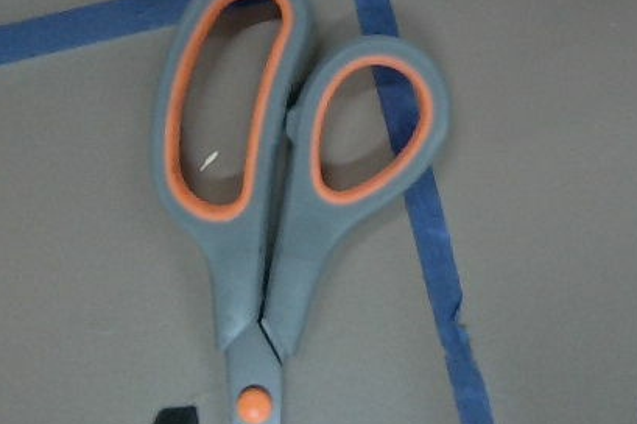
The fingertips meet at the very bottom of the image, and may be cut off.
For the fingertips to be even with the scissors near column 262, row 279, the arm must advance 0.042 m.
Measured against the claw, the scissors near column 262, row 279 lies left.
